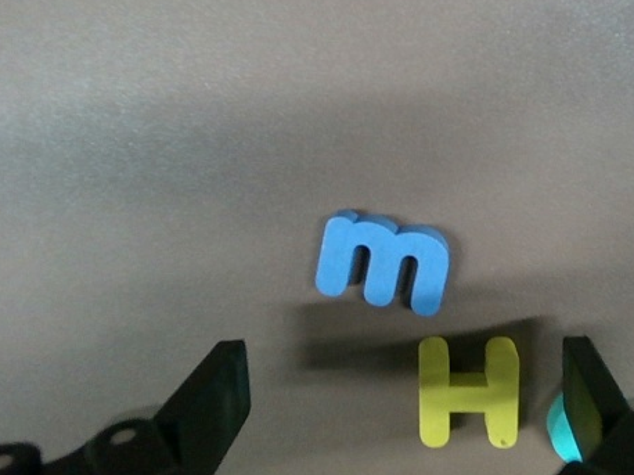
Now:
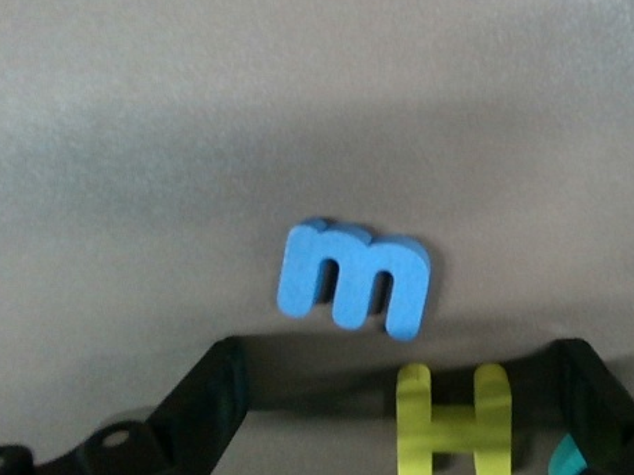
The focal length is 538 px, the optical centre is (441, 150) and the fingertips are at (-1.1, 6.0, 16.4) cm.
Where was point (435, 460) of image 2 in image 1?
[452, 419]
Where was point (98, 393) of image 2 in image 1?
[141, 364]
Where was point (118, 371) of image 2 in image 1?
[168, 344]
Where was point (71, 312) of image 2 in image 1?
[128, 292]
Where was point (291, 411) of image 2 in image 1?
[327, 375]
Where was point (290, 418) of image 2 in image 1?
[325, 381]
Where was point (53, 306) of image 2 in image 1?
[112, 287]
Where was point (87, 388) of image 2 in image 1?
[128, 359]
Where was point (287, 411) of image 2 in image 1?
[323, 375]
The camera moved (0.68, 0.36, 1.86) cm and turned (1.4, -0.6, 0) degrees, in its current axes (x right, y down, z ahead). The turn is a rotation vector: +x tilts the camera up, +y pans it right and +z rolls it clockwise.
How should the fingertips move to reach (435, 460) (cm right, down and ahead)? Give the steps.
In image 1: (452, 419)
Lens distortion: small
Corrected for the turn = (452, 419) rotated by (-1.4, 0.6, 0) degrees = (458, 436)
Disparity in y = 436 − 460 = -24 px
Pixels from centre = 436 − 150 = 286 px
Depth = (focal length × move down − pixels from centre × move ahead) ÷ disparity = (538 × 0.36 − 286 × 1.86) ÷ (-24) = (193.68 − 531.96) ÷ (-24) = -338.28 ÷ (-24) = 14.1 cm
Right of the camera = (x − centre x) × depth ÷ focal length = (435 − 441) × 14.1 ÷ 538 = -0.2 cm
Down from the camera = (y − centre y) × depth ÷ focal length = (460 − 150) × 14.1 ÷ 538 = 8.1 cm
Offset = (right, down, depth) − fingertips = (-0.2, 8.1, 14.1) − (-1.1, 6.0, 16.4) = (0.9, 2.1, -2.3) cm
Is that point where the fingertips would close? no
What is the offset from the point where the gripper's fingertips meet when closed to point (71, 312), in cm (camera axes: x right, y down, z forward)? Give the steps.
In image 1: (128, 292)
Lens distortion: small
Corrected for the turn = (128, 292) rotated by (-1.4, 0.6, 0) degrees = (133, 305)
Disparity in x = 133 − 71 = 62 px
Pixels from centre = 133 − 441 = -308 px
Depth = (focal length × move right − pixels from centre × move ahead) ÷ disparity = (538 × 0.68 − (-308) × 1.86) ÷ 62 = (365.84 − (-572.88)) ÷ 62 = 938.72 ÷ 62 = 15.1 cm
Right of the camera ≈ -10.6 cm
Down from the camera ≈ 4.6 cm
Offset = (right, down, depth) − fingertips = (-10.6, 4.6, 15.1) − (-1.1, 6.0, 16.4) = (-9.5, -1.4, -1.3) cm
Is that point where the fingertips would close? no
